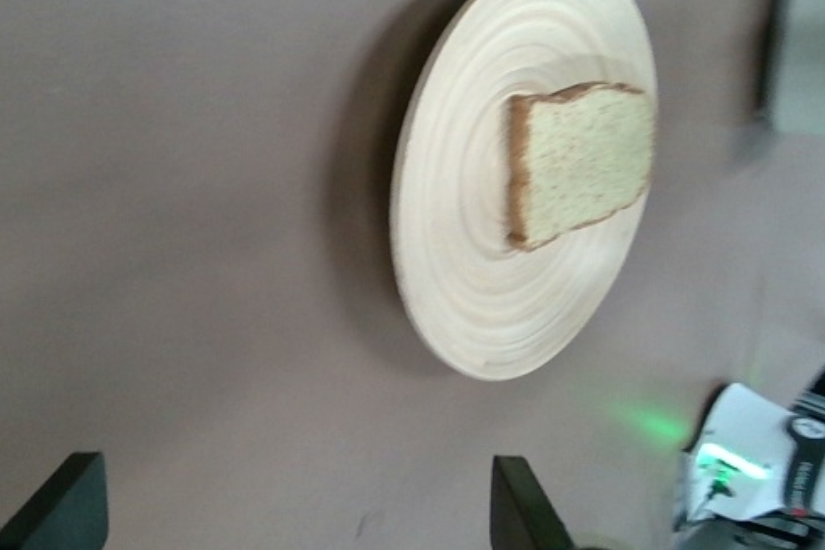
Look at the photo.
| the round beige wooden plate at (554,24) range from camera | 45.5cm |
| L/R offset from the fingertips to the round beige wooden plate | 16.0cm to the right |
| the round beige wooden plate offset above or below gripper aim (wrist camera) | 19.1cm up |
